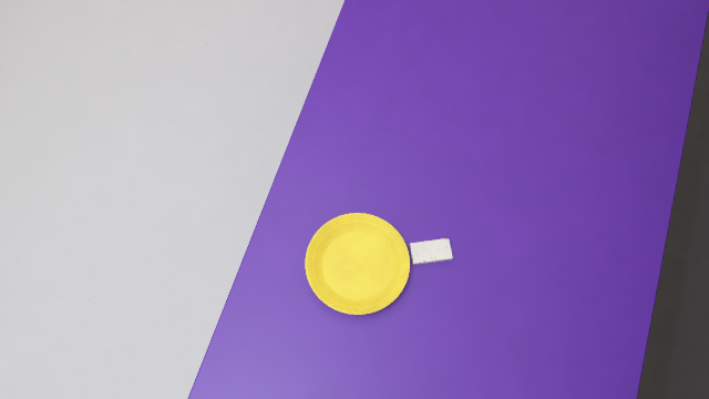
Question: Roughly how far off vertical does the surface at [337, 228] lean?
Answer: roughly 58°

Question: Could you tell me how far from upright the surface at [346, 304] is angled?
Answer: roughly 58°

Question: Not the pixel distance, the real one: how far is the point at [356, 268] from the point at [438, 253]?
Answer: roughly 13.0 cm

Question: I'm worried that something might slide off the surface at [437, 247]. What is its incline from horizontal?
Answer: roughly 0°

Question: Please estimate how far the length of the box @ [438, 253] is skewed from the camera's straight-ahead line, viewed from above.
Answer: roughly 80°

